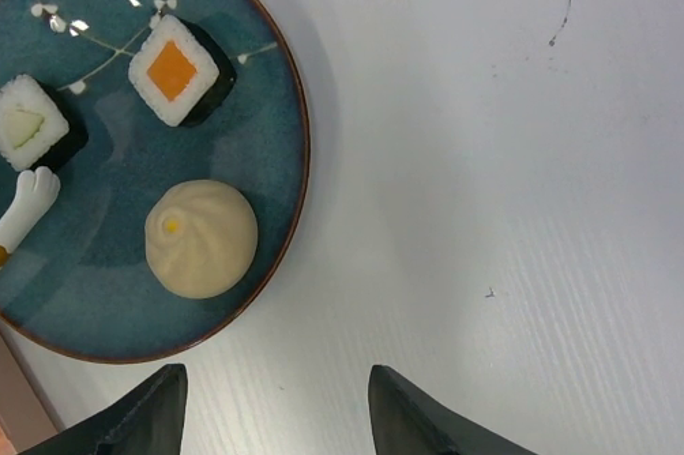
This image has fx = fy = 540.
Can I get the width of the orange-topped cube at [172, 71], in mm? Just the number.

21

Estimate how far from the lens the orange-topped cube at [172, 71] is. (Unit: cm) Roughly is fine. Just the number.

26

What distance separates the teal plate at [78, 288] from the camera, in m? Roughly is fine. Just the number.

0.30

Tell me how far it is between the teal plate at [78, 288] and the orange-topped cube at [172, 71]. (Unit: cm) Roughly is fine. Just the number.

13

